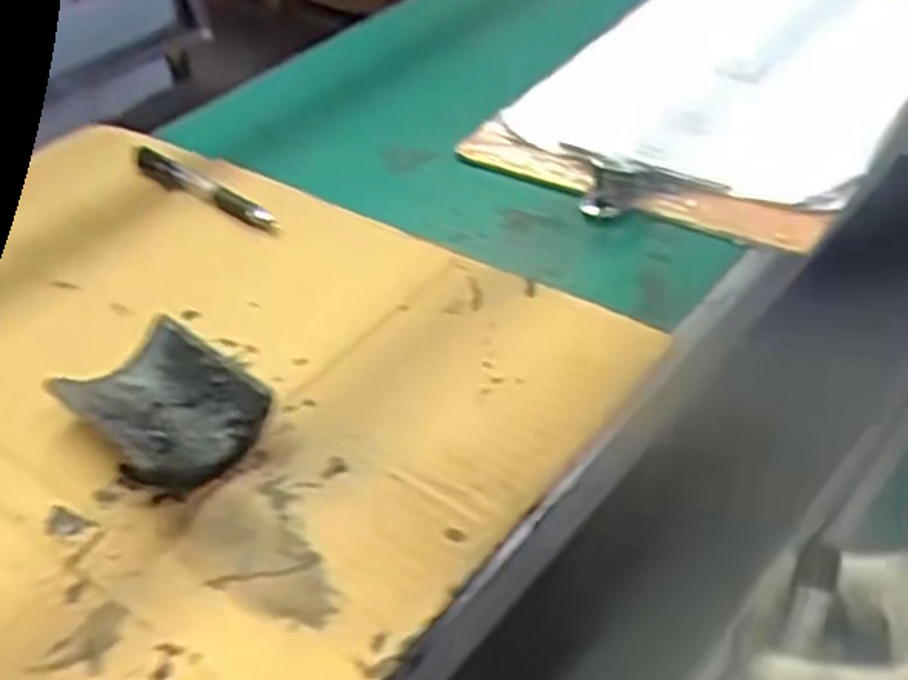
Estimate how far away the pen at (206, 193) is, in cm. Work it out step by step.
Edge pixels: (135, 156), (277, 227)
True span across the view ≈ 10.5 cm
Span in pixels = √((277 - 135)² + (227 - 156)²) = 159 px
Focal length ≈ 970 px
Depth = focal length · true span / span in pixels = 970 · 10.5 / 159 = 64.1 cm
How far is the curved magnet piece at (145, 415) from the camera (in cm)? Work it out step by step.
Edge pixels: (45, 383), (271, 403)
True span across the view ≈ 10.4 cm
Span in pixels = √((271 - 45)² + (403 - 383)²) = 227 px
Depth = focal length · true span / span in pixels = 970 · 10.4 / 227 = 44.4 cm
